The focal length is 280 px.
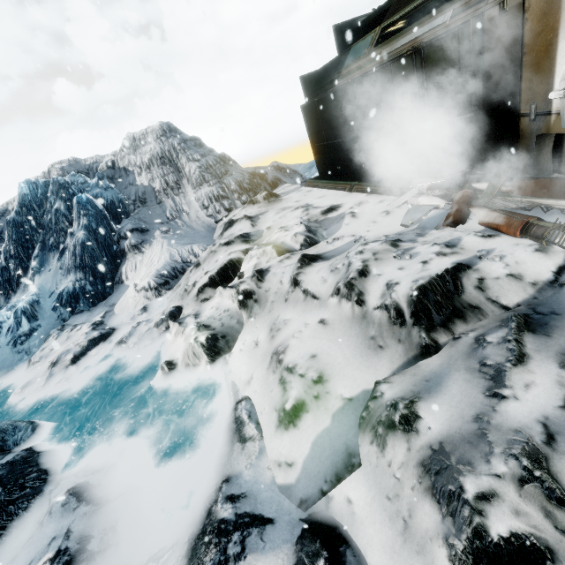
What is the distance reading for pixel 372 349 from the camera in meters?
3.69

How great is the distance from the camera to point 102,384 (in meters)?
6.65

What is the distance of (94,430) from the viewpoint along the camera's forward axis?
5457 millimetres

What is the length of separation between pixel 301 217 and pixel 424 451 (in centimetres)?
688

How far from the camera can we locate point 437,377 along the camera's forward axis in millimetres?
3000

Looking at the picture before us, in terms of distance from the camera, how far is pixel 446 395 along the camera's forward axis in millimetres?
2754

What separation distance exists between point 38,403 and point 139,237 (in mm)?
7278

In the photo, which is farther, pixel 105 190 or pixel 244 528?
pixel 105 190

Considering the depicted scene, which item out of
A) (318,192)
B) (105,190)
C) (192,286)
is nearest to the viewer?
(192,286)

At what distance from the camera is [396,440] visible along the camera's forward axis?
9.00ft

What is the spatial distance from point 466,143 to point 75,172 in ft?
59.7

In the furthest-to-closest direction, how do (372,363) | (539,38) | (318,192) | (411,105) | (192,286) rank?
1. (318,192)
2. (192,286)
3. (411,105)
4. (539,38)
5. (372,363)

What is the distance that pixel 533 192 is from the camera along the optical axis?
446 cm

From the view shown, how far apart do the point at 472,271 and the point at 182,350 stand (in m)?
5.29

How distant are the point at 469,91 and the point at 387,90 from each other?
7.31 ft

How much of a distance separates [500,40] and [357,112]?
3.92 meters

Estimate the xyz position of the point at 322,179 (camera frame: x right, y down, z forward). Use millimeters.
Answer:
(1581, -4047, 11117)

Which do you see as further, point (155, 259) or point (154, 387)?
point (155, 259)

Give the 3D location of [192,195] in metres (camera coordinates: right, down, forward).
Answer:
(-4.32, -4.16, 13.50)

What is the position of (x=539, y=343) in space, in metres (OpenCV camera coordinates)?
(2.42, 0.58, 2.66)

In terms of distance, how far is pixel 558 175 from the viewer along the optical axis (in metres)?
4.54

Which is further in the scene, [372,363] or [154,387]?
[154,387]

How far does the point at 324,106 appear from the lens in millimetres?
9570
